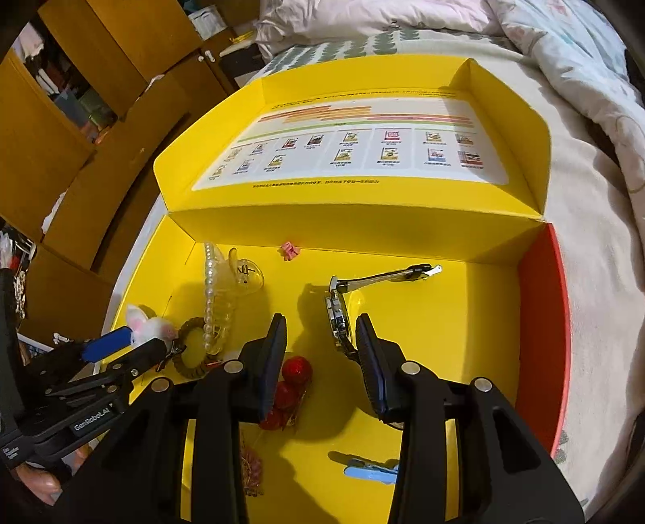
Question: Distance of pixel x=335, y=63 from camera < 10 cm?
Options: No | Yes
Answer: No

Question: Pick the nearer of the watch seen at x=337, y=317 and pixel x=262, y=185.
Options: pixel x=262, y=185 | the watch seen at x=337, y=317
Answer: the watch seen at x=337, y=317

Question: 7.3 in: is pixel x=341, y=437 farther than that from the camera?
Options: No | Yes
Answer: No

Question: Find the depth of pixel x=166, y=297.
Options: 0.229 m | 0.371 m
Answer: 0.229 m

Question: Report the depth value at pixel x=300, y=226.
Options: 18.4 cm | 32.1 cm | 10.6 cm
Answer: 18.4 cm

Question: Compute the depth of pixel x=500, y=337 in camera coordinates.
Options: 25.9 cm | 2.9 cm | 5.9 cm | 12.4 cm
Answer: 12.4 cm

